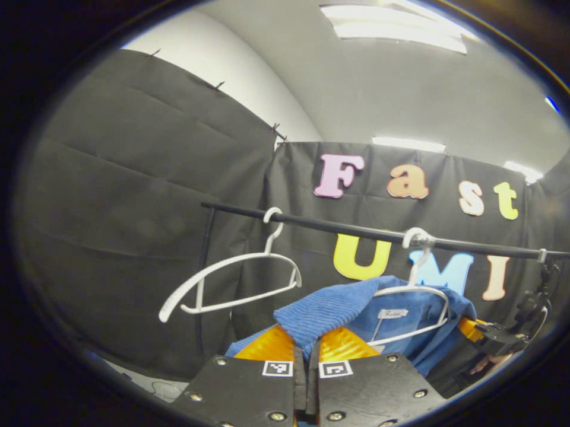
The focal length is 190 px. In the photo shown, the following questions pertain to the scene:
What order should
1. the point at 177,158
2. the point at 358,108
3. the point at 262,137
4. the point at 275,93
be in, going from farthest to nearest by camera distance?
the point at 358,108 → the point at 275,93 → the point at 262,137 → the point at 177,158

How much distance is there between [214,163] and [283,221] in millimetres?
788

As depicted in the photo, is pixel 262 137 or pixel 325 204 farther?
pixel 262 137

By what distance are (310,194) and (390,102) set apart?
76.22 inches

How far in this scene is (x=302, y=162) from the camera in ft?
3.978

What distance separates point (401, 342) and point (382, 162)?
3.622ft

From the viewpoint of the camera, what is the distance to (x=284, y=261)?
3.179ft

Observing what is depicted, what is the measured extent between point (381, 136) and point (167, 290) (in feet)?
10.910

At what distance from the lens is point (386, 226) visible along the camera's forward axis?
908mm

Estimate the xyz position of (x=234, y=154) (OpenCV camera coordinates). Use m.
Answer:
(-0.305, -0.397, 1.053)

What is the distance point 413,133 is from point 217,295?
3.200m

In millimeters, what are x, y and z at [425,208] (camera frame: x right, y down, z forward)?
(756, -35, 822)

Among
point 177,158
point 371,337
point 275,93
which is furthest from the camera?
point 275,93

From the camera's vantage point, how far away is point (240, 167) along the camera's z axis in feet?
3.568

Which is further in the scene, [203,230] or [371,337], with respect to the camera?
[203,230]

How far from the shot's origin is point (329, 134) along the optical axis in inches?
116.23

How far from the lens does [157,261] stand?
670mm

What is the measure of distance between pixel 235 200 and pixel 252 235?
247 millimetres

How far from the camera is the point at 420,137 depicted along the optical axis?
2147 millimetres

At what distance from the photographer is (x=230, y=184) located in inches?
40.32

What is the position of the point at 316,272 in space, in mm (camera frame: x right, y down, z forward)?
(159, 353, 941)

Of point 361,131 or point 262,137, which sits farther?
point 361,131

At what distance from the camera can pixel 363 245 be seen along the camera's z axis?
92.0 centimetres
